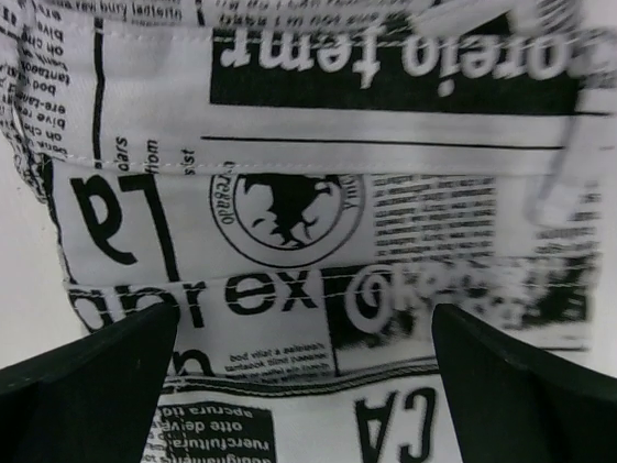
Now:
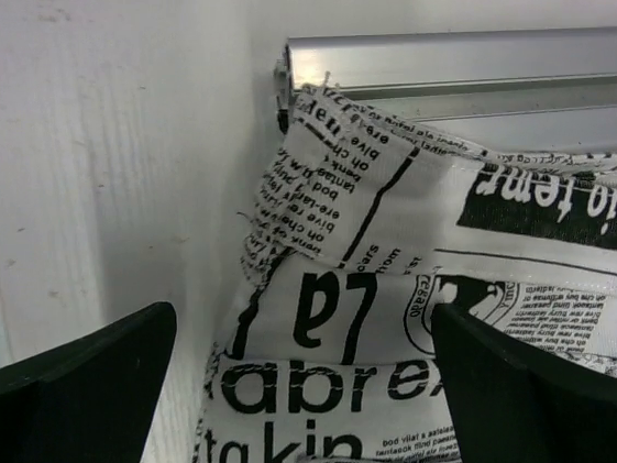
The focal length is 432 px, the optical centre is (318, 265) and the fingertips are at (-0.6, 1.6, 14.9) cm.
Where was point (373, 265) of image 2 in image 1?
[137, 163]
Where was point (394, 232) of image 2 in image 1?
[135, 120]
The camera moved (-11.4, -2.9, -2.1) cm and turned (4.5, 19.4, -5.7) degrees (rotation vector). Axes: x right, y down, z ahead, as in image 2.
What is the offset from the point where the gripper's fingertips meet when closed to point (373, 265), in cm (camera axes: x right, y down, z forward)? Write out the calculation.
In image 1: (137, 163)
Lens distortion: small
With the camera's turn undone = (137, 163) rotated by (-4.5, -19.4, 5.7) degrees = (-53, 150)
Disparity in x = -53 - 373 = -426 px
Pixels from centre = -53 - 318 = -371 px
Depth = (focal length · move right - pixels from centre · move ahead) / disparity = (432 · (-11.4) - (-371) · (-2.1)) / (-426) = (-4924.8 - 779.1) / (-426) = -5703.9 / (-426) = 13.4 cm
Right of the camera = (x - centre x) · depth / focal length = (373 - 318) · 13.4 / 432 = 1.7 cm
Down from the camera = (y - centre y) · depth / focal length = (265 - 265) · 13.4 / 432 = 0.0 cm
From the fingertips = (right, down, depth) - fingertips = (1.7, 0.0, 13.4) - (-0.6, 1.6, 14.9) = (2.3, -1.6, -1.5) cm
Between the fingers? no
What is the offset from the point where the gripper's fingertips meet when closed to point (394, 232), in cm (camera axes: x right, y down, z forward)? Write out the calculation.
In image 1: (135, 120)
Lens distortion: small
With the camera's turn undone = (135, 120) rotated by (-4.5, -19.4, 5.7) degrees = (-47, 99)
Disparity in x = -47 - 394 = -441 px
Pixels from centre = -47 - 318 = -365 px
Depth = (focal length · move right - pixels from centre · move ahead) / disparity = (432 · (-11.4) - (-365) · (-2.1)) / (-441) = (-4924.8 - 766.5) / (-441) = -5691.3 / (-441) = 12.9 cm
Right of the camera = (x - centre x) · depth / focal length = (394 - 318) · 12.9 / 432 = 2.3 cm
Down from the camera = (y - centre y) · depth / focal length = (232 - 265) · 12.9 / 432 = -1.0 cm
From the fingertips = (right, down, depth) - fingertips = (2.3, -1.0, 12.9) - (-0.6, 1.6, 14.9) = (2.9, -2.6, -2.0) cm
Between the fingers? no
